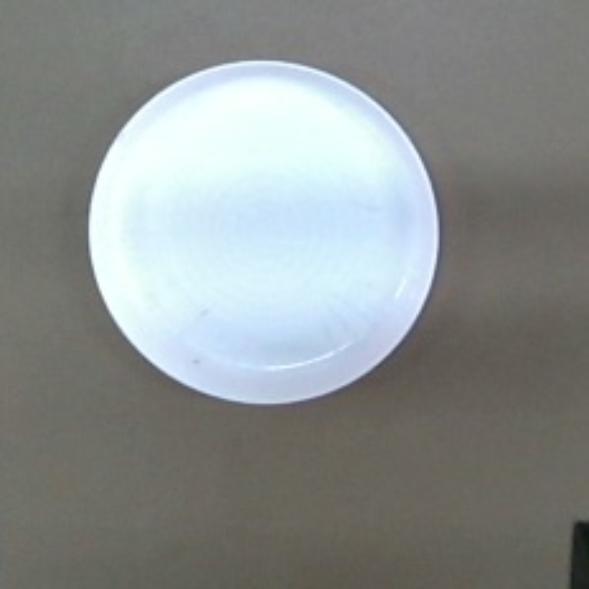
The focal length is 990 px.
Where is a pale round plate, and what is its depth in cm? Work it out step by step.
Position in the image: (262, 201)
Edges: (90, 232), (437, 232)
Apparent size = 437 - 90 = 347 px
Real size ~ 18.6 cm
Depth = focal length * real size / apparent size = 990 * 18.6 / 347 = 53.1 cm
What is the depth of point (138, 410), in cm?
55.2
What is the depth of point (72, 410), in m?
0.552
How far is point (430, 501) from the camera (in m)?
0.558
